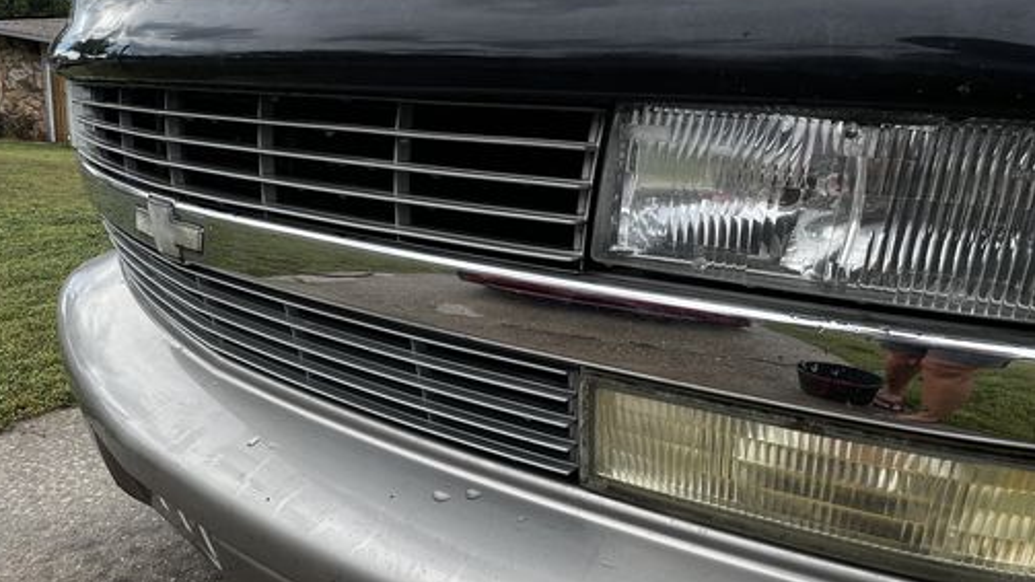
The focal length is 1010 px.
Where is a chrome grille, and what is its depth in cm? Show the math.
Position in the image: (354, 165)
Edges: (75, 128), (589, 194)
Span in pixels = √((589 − 75)² + (194 − 128)²) = 518 px
Physical span ≈ 44.1 cm
Depth = focal length × physical span / span in pixels = 1010 × 44.1 / 518 = 86.0 cm
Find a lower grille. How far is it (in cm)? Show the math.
Position in the image: (369, 360)
Edges: (126, 278), (575, 434)
Span in pixels = √((575 − 126)² + (434 − 278)²) = 475 px
Physical span ≈ 42.9 cm
Depth = focal length × physical span / span in pixels = 1010 × 42.9 / 475 = 91.2 cm
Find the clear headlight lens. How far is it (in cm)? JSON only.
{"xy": [986, 216], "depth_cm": 62.9}
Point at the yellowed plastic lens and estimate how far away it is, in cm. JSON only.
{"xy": [902, 498], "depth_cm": 68.4}
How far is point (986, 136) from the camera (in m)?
0.619
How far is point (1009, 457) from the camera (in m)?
0.659
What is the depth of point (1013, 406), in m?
0.635
